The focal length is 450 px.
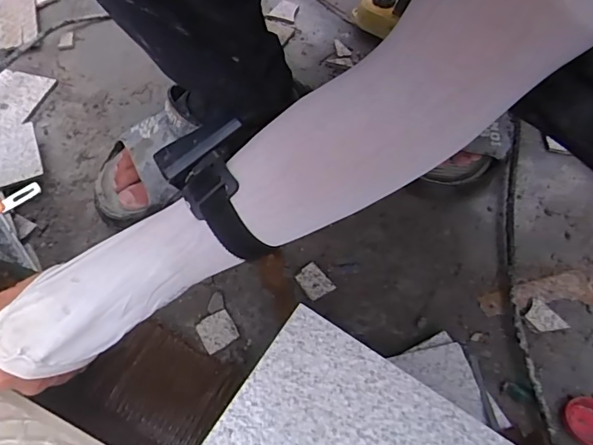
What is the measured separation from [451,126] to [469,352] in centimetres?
29.7

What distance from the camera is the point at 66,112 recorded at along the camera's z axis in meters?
0.636

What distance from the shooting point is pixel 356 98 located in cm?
25.8

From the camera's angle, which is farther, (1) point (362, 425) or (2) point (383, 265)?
(2) point (383, 265)

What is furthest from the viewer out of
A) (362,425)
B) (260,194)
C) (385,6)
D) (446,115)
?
(385,6)

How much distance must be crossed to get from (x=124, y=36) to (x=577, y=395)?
2.602 ft

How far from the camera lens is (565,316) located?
512mm

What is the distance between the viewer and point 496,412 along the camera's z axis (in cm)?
43.2

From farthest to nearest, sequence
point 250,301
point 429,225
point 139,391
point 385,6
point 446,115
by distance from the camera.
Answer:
point 385,6
point 429,225
point 250,301
point 139,391
point 446,115

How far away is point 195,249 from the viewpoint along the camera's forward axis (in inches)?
11.46

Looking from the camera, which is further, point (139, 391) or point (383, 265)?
point (383, 265)

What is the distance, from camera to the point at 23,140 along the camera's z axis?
558 millimetres

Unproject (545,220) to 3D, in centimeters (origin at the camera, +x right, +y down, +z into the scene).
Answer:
(30.3, -0.3, 56.2)

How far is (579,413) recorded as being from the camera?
0.471m

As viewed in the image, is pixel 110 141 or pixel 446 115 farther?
pixel 110 141

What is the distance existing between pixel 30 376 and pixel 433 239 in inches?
17.10

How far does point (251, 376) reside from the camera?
1.113 feet

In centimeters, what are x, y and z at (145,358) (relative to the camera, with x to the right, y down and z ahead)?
(-14.5, 13.0, 43.6)

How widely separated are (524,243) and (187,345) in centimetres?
40.2

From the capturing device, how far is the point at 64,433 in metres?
0.320

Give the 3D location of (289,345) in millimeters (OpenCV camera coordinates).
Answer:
(-6, 94, 352)

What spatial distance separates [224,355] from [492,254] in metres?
0.331

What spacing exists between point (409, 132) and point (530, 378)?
33.6 centimetres
